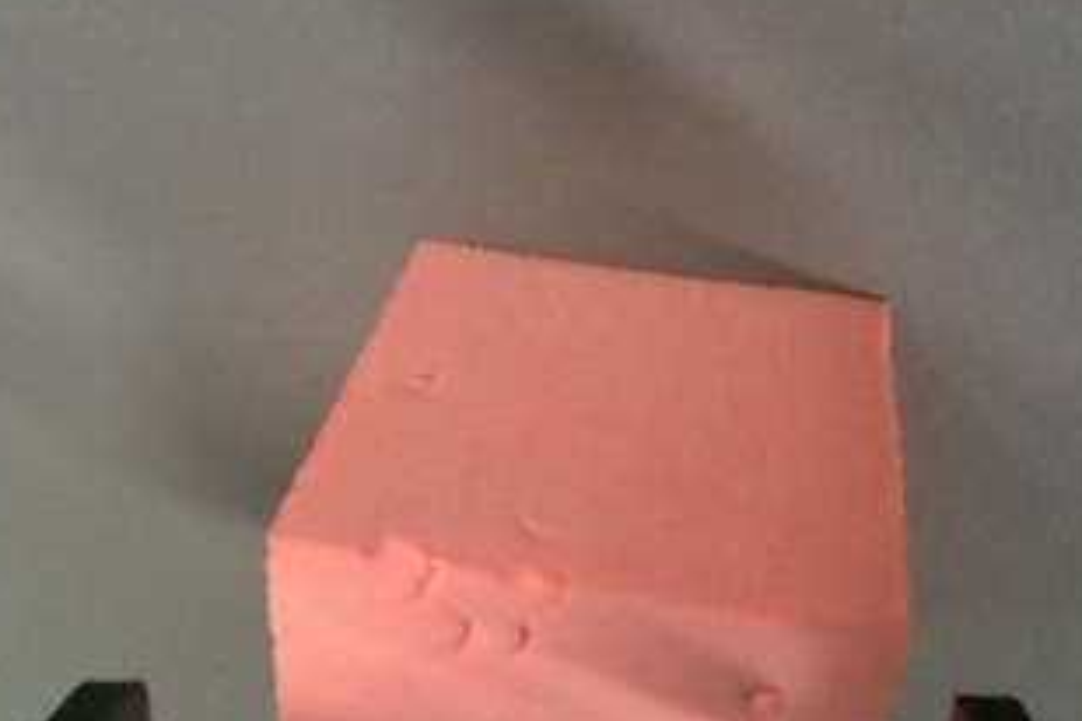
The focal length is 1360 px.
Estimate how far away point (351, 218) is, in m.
0.181
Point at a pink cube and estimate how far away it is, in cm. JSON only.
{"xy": [593, 533], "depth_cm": 13.6}
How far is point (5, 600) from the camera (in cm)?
22.4
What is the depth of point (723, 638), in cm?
13.1
